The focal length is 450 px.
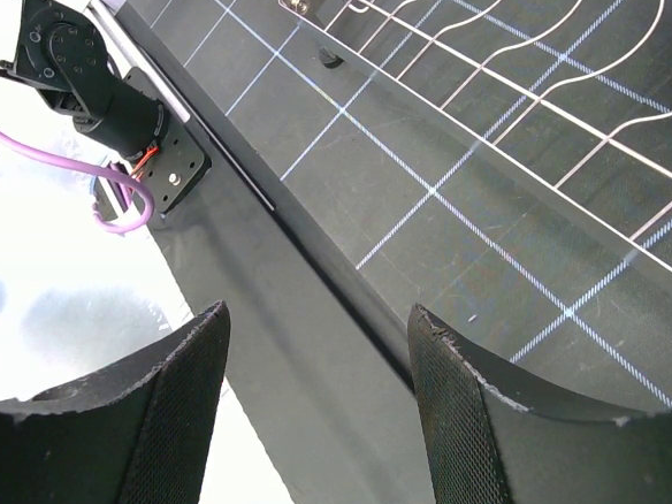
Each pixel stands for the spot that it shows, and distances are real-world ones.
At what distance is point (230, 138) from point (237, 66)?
75 millimetres

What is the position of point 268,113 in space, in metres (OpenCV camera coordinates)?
(-0.058, -0.119, 0.387)

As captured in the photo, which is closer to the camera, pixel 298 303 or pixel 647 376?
pixel 647 376

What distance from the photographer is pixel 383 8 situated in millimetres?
351

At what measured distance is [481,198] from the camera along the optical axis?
27.5cm

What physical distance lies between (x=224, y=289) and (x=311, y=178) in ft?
0.362

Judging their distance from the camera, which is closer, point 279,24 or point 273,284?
point 273,284

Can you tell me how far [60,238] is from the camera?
1.635ft

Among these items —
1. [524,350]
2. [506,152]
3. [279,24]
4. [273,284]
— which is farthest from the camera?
[279,24]

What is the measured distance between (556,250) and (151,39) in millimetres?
499

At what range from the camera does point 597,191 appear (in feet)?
0.799

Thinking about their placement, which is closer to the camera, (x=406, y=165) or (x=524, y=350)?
(x=524, y=350)

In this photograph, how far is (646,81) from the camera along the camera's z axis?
0.246 meters

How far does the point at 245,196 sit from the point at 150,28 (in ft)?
0.989

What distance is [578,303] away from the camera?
235 mm

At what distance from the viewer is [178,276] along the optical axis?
0.385 metres

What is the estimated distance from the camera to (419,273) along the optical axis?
11.15 inches

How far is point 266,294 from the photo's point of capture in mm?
334

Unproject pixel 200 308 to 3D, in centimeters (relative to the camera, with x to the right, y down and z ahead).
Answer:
(-11.0, 4.6, 36.2)

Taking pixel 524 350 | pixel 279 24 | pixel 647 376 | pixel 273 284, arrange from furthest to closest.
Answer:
pixel 279 24 → pixel 273 284 → pixel 524 350 → pixel 647 376

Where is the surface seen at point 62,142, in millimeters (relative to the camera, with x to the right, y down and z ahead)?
(-339, -136, 549)

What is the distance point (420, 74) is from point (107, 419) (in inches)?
12.16

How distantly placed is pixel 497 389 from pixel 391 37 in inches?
12.52
